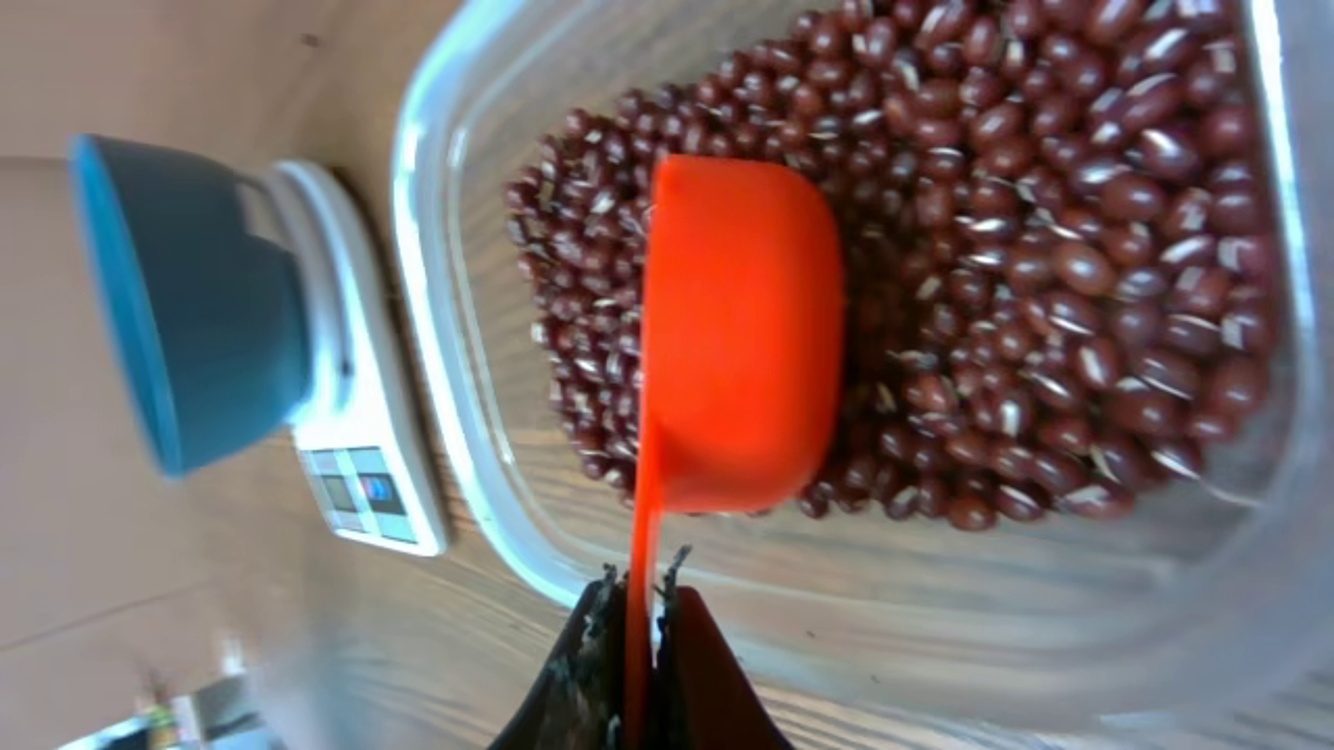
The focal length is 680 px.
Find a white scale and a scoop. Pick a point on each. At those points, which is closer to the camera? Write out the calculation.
White scale: at (363, 451), depth ≈ 35.5 cm
Scoop: at (743, 278), depth ≈ 10.1 cm
Depths: 10.1 < 35.5
Closer: scoop
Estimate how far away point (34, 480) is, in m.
0.864
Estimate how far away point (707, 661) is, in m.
0.069
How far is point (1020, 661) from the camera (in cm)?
14.7
